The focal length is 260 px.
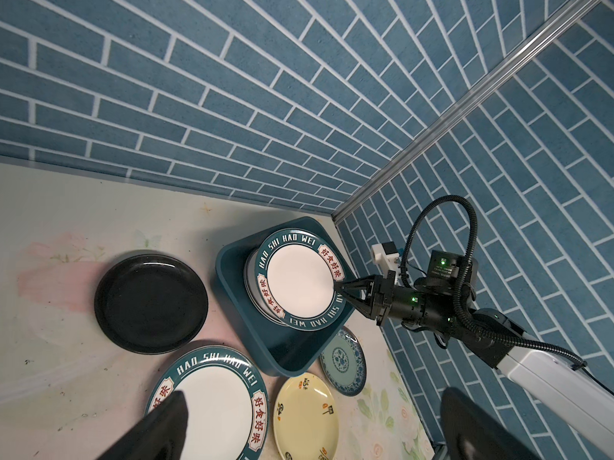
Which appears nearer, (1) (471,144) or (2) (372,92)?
(2) (372,92)

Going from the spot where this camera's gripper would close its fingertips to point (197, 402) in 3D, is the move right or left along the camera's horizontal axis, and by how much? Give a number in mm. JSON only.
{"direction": "left", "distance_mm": 162}

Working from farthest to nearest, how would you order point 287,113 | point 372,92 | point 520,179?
point 520,179, point 372,92, point 287,113

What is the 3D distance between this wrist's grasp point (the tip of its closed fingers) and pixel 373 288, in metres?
0.36

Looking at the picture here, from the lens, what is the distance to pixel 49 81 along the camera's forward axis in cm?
35.2

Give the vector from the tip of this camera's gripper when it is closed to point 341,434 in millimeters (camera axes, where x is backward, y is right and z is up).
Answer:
(-398, 69, -327)

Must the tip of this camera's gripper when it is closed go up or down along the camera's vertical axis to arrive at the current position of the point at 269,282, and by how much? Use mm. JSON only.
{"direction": "down", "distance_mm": 26}

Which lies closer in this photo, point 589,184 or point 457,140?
point 589,184

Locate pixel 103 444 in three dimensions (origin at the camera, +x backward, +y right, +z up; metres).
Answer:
(-0.286, -0.237, -0.233)

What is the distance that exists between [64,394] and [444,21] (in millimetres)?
777

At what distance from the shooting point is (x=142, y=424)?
2.85 inches

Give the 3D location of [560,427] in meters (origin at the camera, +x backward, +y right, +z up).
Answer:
(-0.516, 0.556, -0.402)

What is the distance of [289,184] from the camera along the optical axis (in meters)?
0.72

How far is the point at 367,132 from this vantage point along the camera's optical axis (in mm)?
666

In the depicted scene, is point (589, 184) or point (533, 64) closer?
point (589, 184)

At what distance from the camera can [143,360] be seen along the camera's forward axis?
357 mm

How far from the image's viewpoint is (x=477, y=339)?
0.35m

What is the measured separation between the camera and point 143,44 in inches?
14.05

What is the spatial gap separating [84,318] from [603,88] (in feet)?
3.26

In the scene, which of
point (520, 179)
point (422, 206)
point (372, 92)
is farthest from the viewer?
point (422, 206)

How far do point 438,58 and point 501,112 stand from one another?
23.9cm

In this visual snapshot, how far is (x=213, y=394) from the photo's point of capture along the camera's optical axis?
1.255ft

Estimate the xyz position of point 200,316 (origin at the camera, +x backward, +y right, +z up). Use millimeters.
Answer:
(-421, -176, -135)

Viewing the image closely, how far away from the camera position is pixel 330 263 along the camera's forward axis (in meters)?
0.51

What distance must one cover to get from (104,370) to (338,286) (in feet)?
1.17

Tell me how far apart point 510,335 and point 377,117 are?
49.5 cm

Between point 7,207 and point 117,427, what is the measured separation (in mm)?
308
